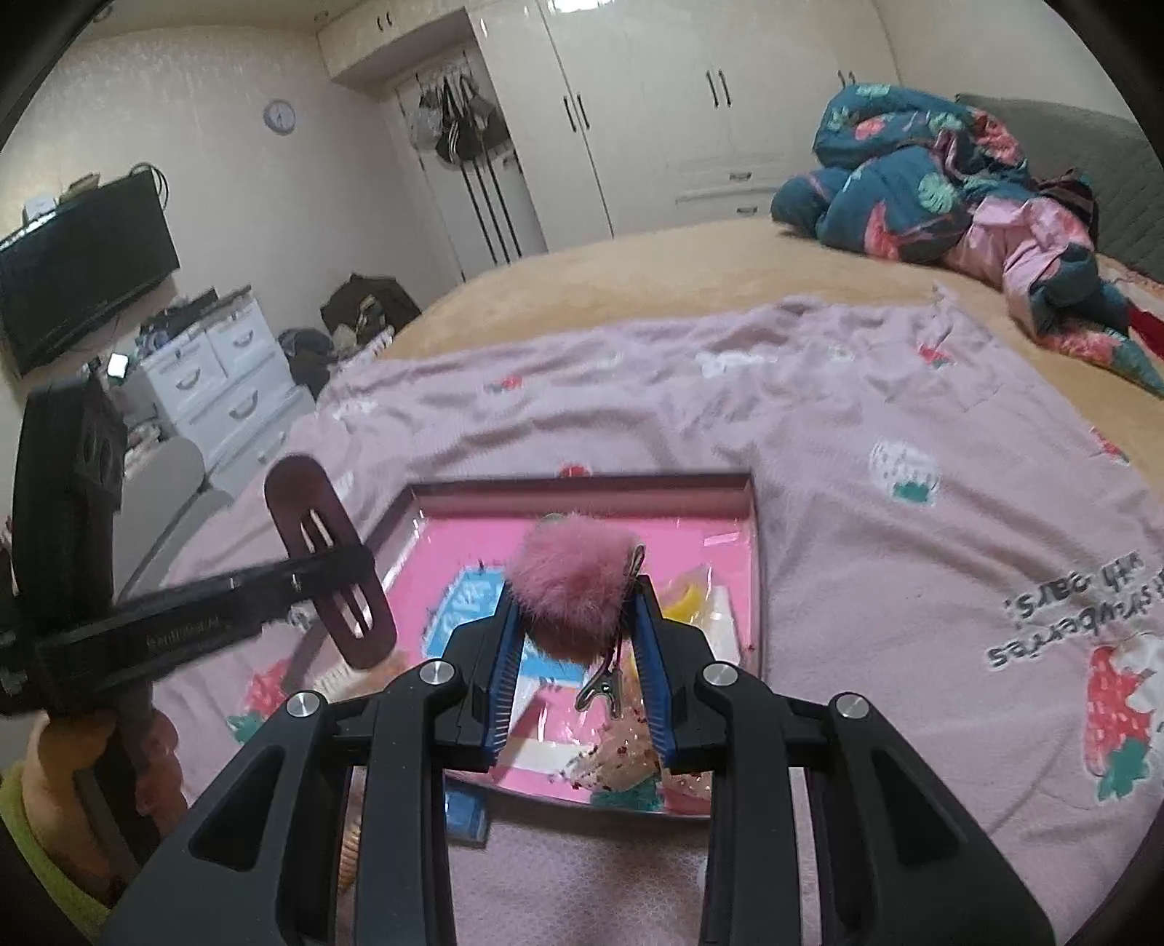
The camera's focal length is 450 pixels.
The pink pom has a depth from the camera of 10.4 centimetres.
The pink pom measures 3.0 centimetres across.
